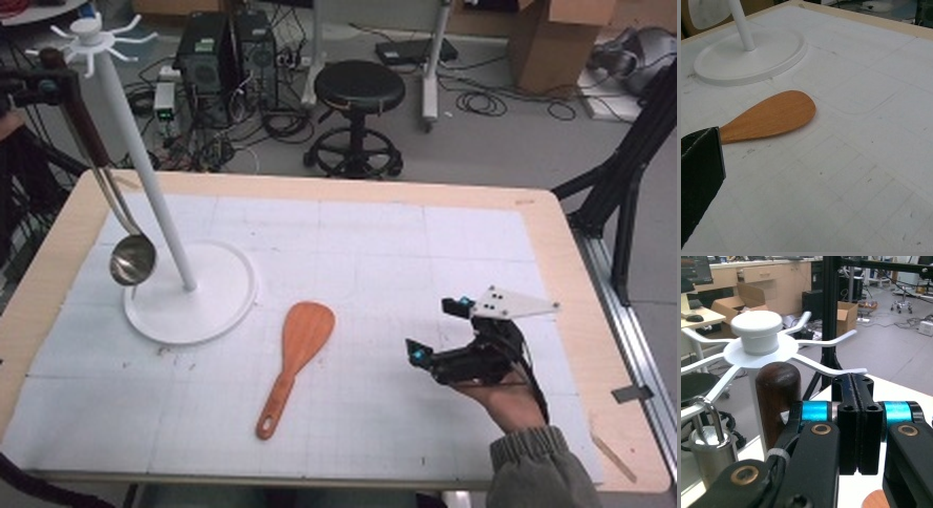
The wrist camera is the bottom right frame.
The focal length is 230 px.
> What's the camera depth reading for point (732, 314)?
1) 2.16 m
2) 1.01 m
1) 2.16 m
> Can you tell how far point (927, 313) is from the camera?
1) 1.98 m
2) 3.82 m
2) 3.82 m
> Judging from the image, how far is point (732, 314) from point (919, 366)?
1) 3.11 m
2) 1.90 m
2) 1.90 m
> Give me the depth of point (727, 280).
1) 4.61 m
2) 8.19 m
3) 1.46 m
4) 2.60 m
4) 2.60 m
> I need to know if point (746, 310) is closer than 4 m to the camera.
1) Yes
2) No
1) Yes
